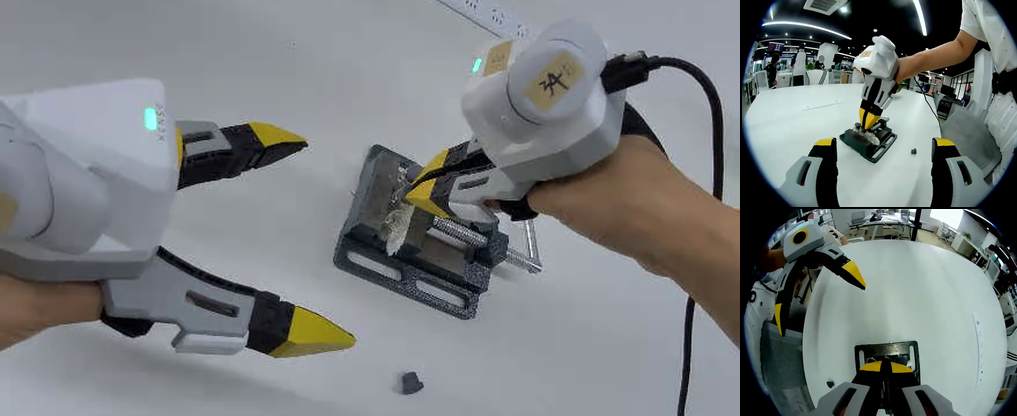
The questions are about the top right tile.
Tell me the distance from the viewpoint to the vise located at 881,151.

About 9.1in.

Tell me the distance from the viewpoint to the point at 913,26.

About 87.6in.

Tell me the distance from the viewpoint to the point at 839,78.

About 120.0in.

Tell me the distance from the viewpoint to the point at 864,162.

About 7.2in.

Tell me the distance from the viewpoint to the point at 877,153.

About 8.7in.

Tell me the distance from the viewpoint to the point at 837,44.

About 192.9in.

